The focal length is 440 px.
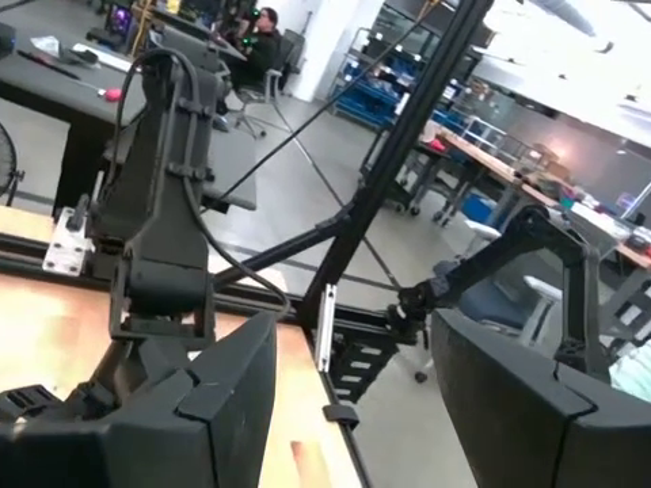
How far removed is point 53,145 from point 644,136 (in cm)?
525.9

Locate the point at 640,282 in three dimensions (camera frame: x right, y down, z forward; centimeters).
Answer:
(211.0, 26.0, 299.1)

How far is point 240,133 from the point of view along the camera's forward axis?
1462mm

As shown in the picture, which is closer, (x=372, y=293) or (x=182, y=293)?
(x=182, y=293)

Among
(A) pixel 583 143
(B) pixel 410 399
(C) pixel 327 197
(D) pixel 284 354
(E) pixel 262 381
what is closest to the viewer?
(E) pixel 262 381

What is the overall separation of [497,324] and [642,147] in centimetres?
352.3

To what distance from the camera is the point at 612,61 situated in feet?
15.37

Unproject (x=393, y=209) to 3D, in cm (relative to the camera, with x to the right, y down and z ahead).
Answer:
(73.1, -37.1, 477.7)

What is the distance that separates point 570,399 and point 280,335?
0.73 m

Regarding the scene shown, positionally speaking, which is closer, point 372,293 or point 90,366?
point 90,366

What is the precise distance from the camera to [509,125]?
5223 millimetres

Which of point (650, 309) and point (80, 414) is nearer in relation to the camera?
point (80, 414)

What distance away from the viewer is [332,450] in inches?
23.85

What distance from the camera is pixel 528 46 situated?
5263 millimetres

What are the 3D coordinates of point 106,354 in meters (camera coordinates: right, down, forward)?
(-0.185, 0.093, 0.361)

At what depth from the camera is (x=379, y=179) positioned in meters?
0.71

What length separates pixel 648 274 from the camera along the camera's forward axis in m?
2.96

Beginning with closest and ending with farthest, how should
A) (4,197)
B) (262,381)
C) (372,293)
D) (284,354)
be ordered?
(262,381) → (284,354) → (4,197) → (372,293)

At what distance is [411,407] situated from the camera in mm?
2140

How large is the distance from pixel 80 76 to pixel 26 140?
1879mm

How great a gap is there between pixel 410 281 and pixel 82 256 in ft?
9.52

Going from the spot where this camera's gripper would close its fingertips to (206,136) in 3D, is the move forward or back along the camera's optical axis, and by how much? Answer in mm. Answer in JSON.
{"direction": "forward", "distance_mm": 287}

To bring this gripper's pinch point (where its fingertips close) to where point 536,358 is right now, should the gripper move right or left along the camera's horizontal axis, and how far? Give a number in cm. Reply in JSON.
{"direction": "right", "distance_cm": 3.0}

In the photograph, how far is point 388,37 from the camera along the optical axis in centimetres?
566.7

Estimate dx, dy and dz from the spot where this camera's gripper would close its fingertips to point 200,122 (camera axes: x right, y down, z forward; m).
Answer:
(-0.120, -0.130, 0.285)

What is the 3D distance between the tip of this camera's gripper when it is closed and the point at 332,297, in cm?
68.3

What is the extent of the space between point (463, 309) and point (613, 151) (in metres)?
3.48
